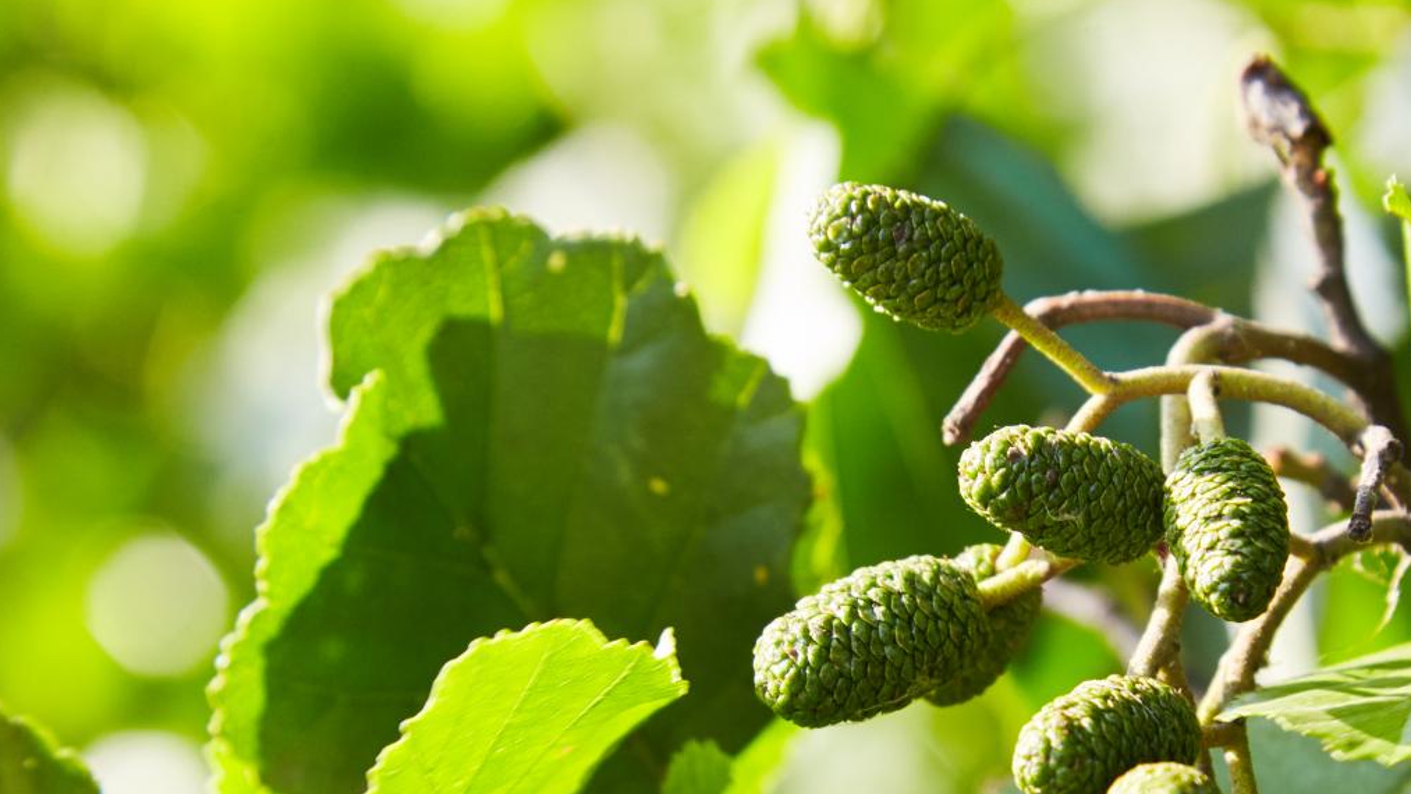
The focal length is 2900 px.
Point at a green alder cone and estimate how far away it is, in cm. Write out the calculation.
Location: (871, 641)
Edges: (754, 686), (979, 596)
Size in the image = sqrt((979 - 754)^2 + (686 - 596)^2) = 242 px
Actual size ≈ 1.5 cm
Distance = focal length * actual size / size in the image = 2900 * 1.5 / 242 = 18.0 cm
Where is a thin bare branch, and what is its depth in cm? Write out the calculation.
Location: (1322, 220)
Edges: (1261, 56), (1400, 440)
Size in the image = sqrt((1400 - 1261)^2 + (440 - 56)^2) = 408 px
Actual size ≈ 3.0 cm
Distance = focal length * actual size / size in the image = 2900 * 3.0 / 408 = 21.3 cm
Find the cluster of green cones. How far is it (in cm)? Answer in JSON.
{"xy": [1069, 736], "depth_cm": 17.6}
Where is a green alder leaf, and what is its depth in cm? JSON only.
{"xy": [492, 535], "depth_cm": 22.3}
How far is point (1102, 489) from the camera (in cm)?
17.6
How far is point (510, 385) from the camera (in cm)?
22.2
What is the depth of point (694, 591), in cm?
22.7
